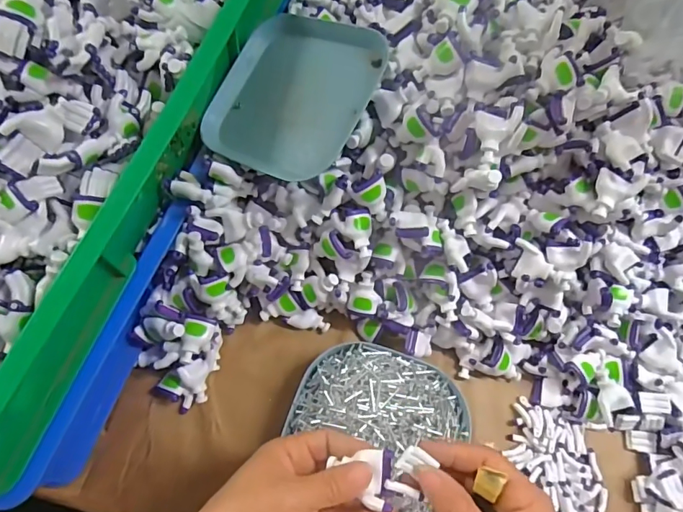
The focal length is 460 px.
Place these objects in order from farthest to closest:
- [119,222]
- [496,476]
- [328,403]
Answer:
[328,403] > [119,222] > [496,476]

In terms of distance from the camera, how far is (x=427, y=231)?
1.207 feet

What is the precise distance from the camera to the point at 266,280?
1.285 feet

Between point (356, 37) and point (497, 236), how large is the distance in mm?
206

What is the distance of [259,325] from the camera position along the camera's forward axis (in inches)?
16.62

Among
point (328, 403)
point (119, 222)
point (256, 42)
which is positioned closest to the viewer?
point (119, 222)

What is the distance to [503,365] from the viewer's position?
0.405 metres

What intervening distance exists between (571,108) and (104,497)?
48.0cm

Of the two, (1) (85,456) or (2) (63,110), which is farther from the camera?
(1) (85,456)

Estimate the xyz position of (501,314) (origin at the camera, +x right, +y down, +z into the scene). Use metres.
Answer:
(0.140, 0.051, 0.406)

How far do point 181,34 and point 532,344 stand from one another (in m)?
0.400

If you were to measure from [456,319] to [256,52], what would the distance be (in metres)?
0.296

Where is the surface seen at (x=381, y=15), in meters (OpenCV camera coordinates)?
(0.036, -0.216, 0.414)

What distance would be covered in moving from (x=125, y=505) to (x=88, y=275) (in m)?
0.208

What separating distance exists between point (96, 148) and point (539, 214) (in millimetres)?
343

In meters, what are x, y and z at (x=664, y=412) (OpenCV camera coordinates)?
(0.274, 0.133, 0.395)

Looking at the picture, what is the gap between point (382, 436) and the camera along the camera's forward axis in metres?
0.368

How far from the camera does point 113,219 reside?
0.988 feet

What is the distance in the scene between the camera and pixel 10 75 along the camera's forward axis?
320 mm

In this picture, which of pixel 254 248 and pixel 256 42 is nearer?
pixel 254 248

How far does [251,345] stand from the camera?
0.417 m

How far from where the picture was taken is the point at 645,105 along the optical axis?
354 millimetres

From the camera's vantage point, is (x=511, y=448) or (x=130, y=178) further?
(x=511, y=448)
